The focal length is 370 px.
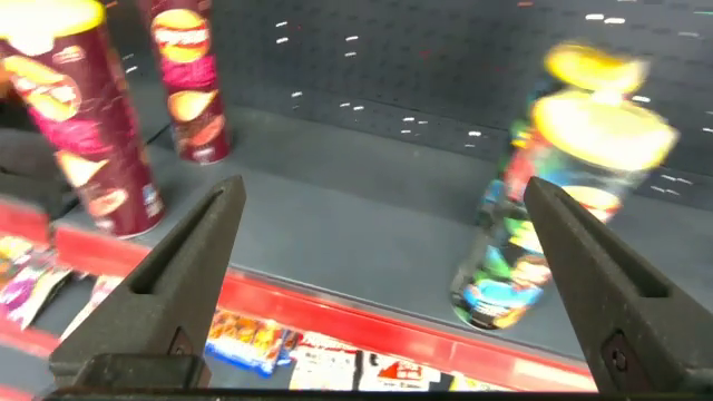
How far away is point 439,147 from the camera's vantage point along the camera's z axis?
56.3cm

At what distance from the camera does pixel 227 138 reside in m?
0.483

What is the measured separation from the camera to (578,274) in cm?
9.7

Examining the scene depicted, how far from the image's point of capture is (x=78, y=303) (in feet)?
2.454

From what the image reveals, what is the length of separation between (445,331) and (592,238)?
263 mm

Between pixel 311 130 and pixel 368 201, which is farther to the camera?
pixel 311 130

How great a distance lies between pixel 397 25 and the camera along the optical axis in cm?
47.0

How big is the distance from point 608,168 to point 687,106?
1.197 ft

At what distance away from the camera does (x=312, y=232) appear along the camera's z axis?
0.411 m

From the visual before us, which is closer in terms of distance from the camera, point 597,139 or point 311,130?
point 597,139

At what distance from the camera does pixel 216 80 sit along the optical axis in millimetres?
425

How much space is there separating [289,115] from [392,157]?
0.598ft

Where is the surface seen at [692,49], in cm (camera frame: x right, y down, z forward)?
(37.0, -16.2, 42.0)

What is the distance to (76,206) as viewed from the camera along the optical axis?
1.345 ft

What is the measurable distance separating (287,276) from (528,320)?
23.3 cm

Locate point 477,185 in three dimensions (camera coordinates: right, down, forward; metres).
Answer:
(0.165, -0.016, 0.510)

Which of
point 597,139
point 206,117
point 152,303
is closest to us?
point 152,303
